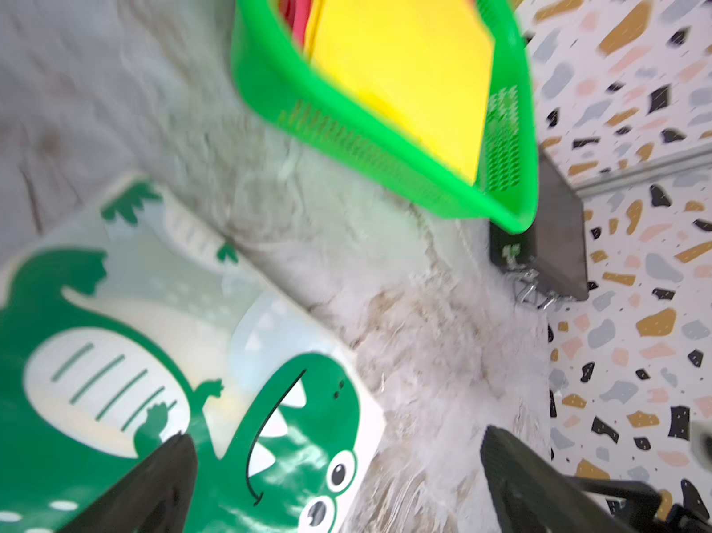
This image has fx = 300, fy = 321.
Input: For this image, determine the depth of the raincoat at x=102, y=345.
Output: about 13 cm
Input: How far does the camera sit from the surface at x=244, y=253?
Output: about 22 cm
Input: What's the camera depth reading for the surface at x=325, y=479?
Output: about 17 cm
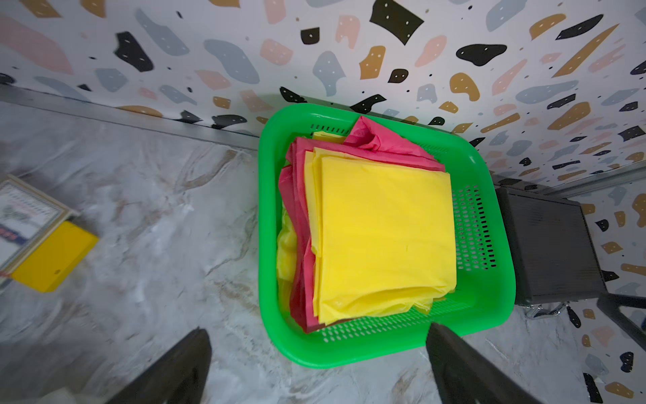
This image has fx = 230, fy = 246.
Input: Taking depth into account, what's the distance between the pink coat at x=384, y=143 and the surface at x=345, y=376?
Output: about 29 cm
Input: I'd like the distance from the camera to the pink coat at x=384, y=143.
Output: about 29 cm
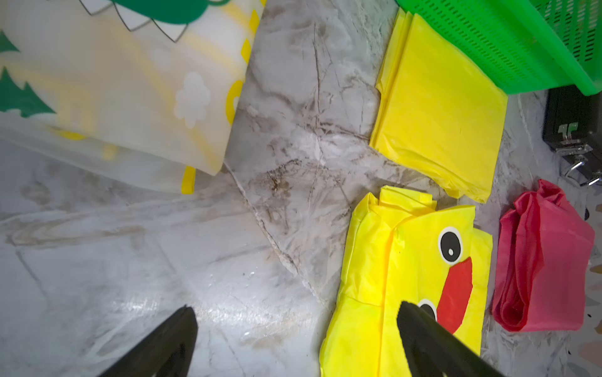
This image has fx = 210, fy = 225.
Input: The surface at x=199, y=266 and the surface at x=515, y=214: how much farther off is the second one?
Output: about 18 cm
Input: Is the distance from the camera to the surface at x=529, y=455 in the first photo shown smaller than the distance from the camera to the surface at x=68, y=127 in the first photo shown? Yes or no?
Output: yes
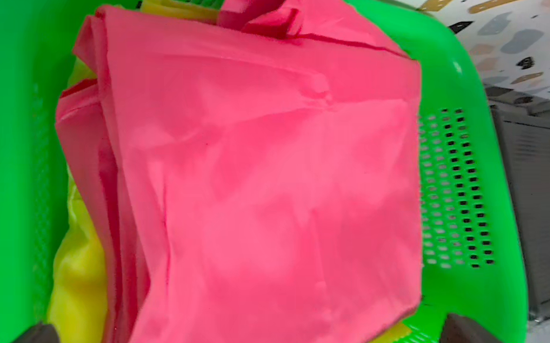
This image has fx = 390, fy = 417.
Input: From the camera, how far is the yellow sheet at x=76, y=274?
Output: about 19 cm
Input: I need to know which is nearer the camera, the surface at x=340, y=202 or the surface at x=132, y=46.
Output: the surface at x=132, y=46
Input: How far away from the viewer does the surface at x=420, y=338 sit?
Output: about 33 cm
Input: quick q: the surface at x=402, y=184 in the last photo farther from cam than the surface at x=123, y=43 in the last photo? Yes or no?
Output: yes
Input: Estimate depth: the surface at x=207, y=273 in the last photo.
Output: about 19 cm
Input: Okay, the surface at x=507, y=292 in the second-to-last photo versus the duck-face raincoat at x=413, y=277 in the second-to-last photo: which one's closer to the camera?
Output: the duck-face raincoat at x=413, y=277 in the second-to-last photo
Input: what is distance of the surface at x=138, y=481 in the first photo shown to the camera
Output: about 7 cm
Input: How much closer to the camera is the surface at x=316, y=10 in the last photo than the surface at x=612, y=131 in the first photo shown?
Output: 32 cm
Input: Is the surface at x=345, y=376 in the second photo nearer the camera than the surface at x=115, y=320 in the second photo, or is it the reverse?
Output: the surface at x=115, y=320 in the second photo
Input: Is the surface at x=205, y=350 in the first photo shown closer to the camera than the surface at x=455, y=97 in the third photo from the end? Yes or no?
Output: yes
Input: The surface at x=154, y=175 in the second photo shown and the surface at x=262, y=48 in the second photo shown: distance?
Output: about 19 cm
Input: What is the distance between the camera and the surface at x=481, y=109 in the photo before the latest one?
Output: about 31 cm
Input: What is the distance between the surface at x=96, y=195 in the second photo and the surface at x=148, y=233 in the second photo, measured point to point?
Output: about 7 cm
